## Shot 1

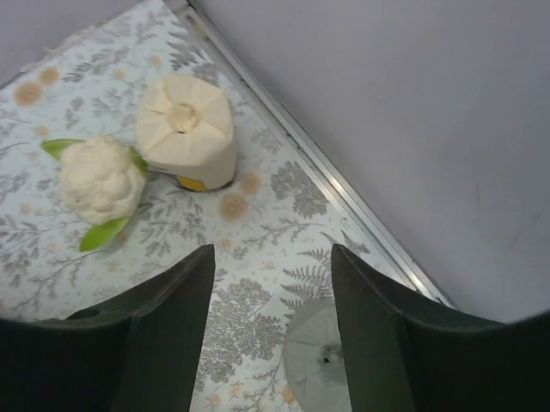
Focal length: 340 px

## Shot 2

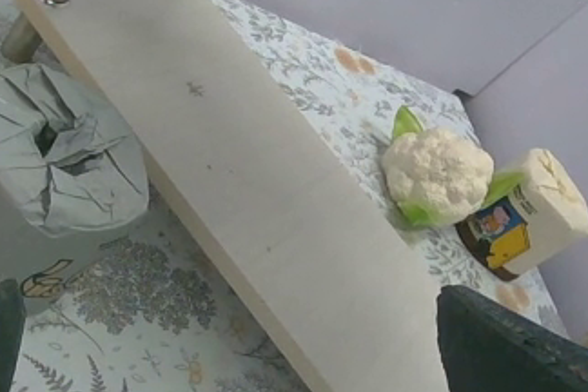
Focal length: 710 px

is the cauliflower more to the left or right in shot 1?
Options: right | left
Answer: left
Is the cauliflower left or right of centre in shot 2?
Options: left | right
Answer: right
